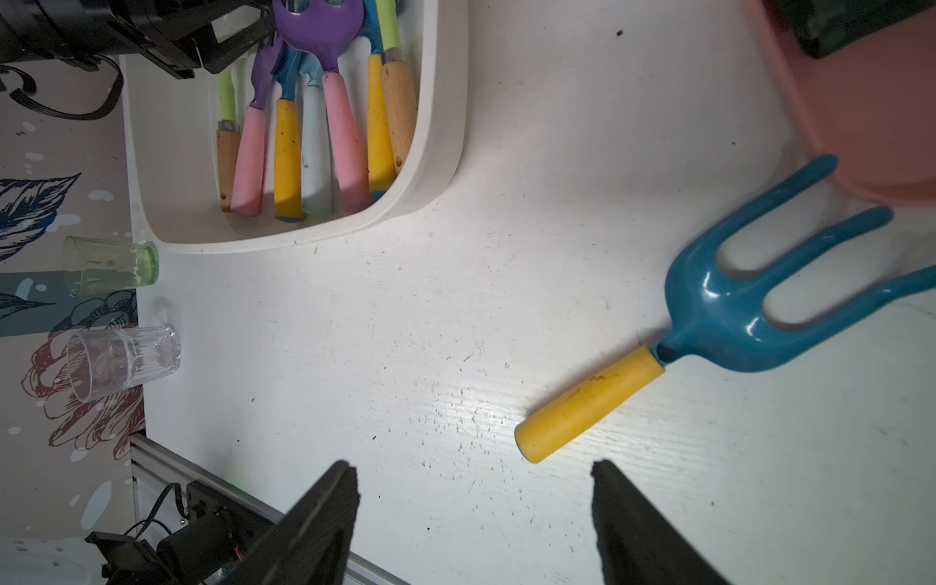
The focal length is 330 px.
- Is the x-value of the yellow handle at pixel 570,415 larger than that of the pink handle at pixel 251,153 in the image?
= yes
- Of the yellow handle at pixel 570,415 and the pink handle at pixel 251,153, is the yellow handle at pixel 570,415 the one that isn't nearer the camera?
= no
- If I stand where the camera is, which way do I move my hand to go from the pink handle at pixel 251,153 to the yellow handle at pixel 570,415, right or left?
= right
